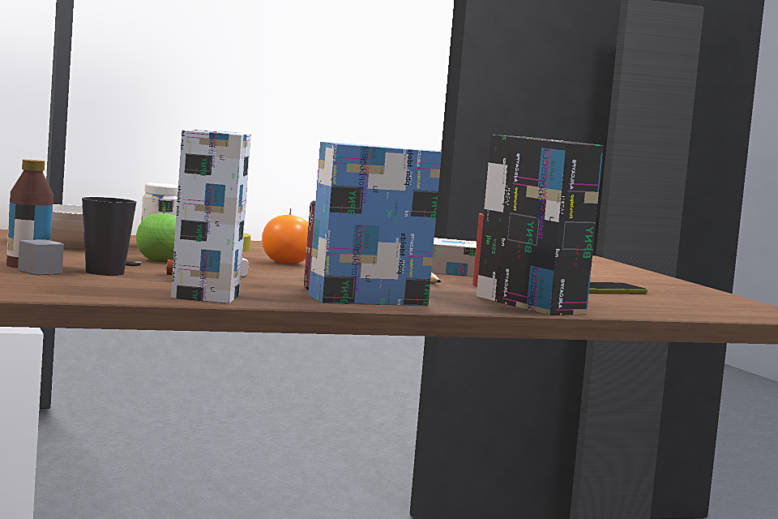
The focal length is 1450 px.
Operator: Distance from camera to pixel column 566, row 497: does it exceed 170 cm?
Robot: Yes
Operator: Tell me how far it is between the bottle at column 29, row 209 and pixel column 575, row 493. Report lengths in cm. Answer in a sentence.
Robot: Between the bottle at column 29, row 209 and pixel column 575, row 493, the distance is 198 cm.
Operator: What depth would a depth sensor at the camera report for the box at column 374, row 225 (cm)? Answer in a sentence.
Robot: The box at column 374, row 225 has a depth from the camera of 188 cm.
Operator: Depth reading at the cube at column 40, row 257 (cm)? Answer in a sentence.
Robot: The distance between the lens and the cube at column 40, row 257 is 190 cm.
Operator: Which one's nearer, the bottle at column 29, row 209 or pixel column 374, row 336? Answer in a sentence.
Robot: Comparing how far the bottle at column 29, row 209 and pixel column 374, row 336 are from the camera, the nearer is the bottle at column 29, row 209.
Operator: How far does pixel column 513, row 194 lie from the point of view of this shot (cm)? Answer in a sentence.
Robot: The picture puts pixel column 513, row 194 at a depth of 199 cm.
